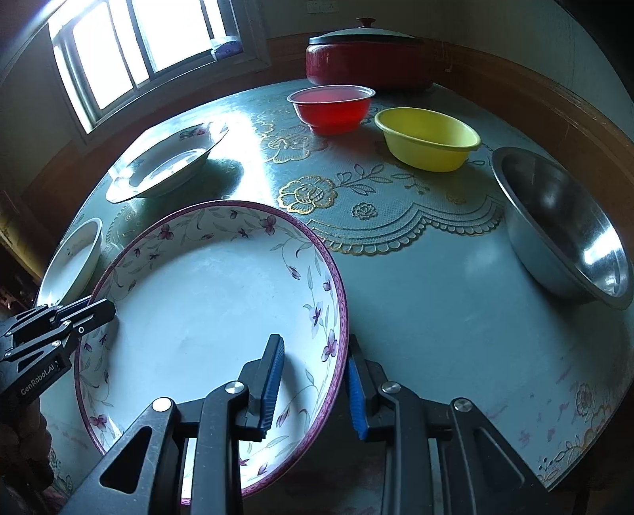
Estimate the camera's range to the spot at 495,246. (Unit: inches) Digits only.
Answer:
5.9
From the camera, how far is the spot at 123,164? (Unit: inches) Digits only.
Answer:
16.0
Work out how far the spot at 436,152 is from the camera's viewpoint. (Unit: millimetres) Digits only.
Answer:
174
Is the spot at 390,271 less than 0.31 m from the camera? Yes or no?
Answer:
yes
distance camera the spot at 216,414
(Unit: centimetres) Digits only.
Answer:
6.1
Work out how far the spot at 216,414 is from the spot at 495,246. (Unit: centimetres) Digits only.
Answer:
20.4
